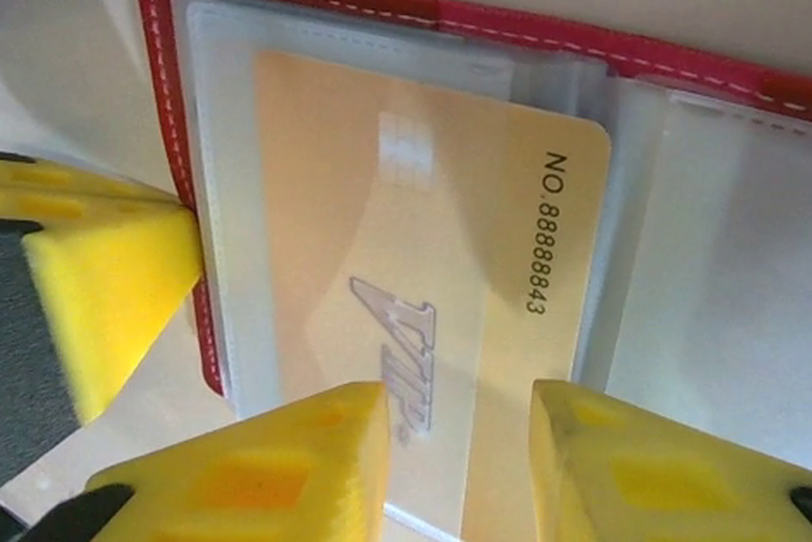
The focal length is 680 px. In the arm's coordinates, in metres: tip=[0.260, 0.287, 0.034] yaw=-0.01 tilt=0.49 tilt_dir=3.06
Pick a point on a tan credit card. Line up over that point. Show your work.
Tan credit card: at (420, 277)
Where the gripper would land: (492, 371)
Offset right in the image: about -0.013 m
Offset up in the image: about 0.013 m
Image right, in the arm's axes = (cos(yaw), sin(yaw)) = (cos(-0.01), sin(-0.01)) = (1.000, -0.010)
Image up, in the arm's axes = (-sin(yaw), cos(yaw)) = (0.010, 1.000)
Move = offset right * image right + offset up * image up = -0.013 * (1.000, -0.010) + 0.013 * (0.010, 1.000) = (-0.013, 0.013) m
New position = tip + move = (0.260, 0.287) + (-0.013, 0.013) = (0.247, 0.300) m
Length of the move = sqrt((-0.013)^2 + 0.013^2) = 0.018 m
Lined up to begin with (within 0.02 m)? 0.018 < 0.02, so yes
